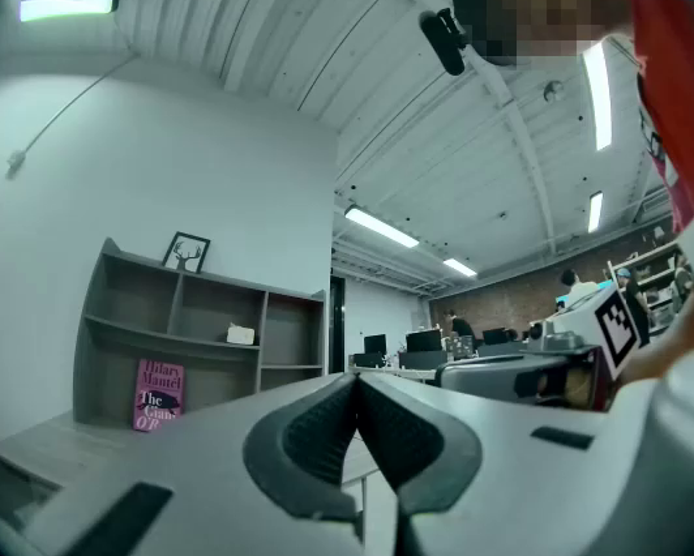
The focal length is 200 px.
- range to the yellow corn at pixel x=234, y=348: No yellow corn in this image.
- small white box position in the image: x=239, y=336
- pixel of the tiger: Tiger not visible.
